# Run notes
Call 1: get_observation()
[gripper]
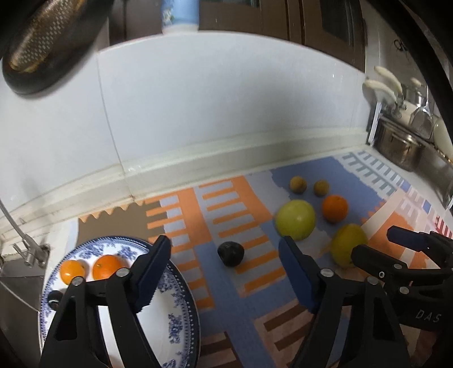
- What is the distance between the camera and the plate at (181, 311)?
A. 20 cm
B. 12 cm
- B. 12 cm
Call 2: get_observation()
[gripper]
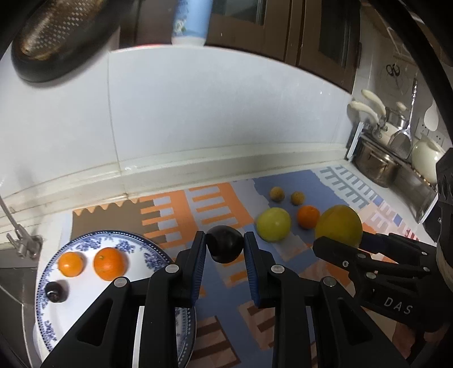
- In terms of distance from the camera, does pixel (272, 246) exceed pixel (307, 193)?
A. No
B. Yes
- A. No
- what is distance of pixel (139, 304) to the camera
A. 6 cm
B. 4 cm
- A. 6 cm
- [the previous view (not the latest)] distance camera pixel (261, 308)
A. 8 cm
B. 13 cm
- B. 13 cm
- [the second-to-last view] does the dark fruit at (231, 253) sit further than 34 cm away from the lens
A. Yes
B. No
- B. No
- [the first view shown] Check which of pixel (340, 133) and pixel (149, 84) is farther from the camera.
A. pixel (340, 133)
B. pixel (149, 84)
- A. pixel (340, 133)
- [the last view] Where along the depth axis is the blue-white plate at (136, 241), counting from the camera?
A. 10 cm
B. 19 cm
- B. 19 cm
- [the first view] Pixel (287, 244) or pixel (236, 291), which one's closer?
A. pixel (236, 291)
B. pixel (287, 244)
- B. pixel (287, 244)
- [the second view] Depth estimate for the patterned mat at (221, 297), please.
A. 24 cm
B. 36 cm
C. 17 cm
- C. 17 cm
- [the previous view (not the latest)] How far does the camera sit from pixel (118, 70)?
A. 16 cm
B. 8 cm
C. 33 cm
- A. 16 cm
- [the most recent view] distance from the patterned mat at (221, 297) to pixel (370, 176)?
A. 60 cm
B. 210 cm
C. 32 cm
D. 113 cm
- A. 60 cm
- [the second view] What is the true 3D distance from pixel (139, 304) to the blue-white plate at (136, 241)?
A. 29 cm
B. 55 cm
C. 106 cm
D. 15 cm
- D. 15 cm
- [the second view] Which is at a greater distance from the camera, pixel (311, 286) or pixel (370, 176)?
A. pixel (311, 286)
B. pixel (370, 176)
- B. pixel (370, 176)
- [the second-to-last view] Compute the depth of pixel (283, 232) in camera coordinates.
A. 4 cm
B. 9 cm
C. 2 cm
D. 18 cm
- D. 18 cm
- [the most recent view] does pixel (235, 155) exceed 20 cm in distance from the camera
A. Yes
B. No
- A. Yes
